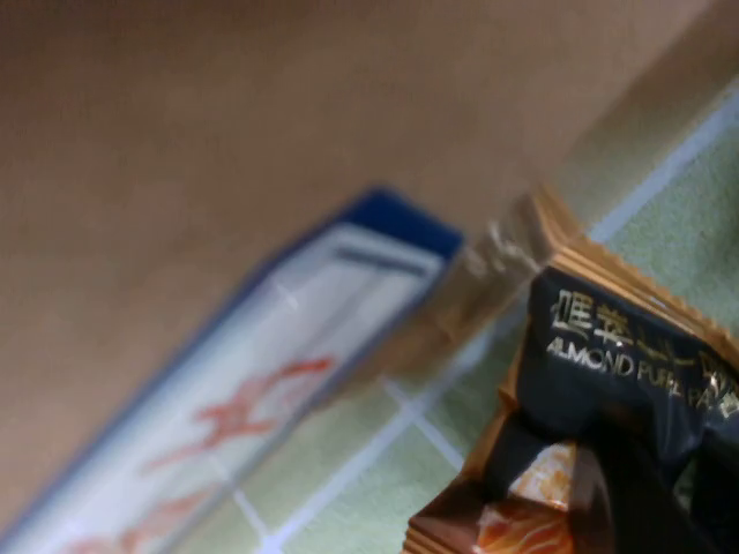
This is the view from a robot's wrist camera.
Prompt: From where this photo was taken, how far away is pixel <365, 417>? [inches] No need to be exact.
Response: 6 inches.

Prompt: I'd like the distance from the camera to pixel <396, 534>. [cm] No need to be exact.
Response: 15 centimetres.

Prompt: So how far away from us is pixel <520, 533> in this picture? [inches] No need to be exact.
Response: 4 inches.

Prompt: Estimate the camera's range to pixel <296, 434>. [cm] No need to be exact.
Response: 16 centimetres.

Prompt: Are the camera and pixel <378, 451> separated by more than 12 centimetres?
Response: Yes.

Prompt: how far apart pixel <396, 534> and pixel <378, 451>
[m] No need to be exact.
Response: 0.02 metres.

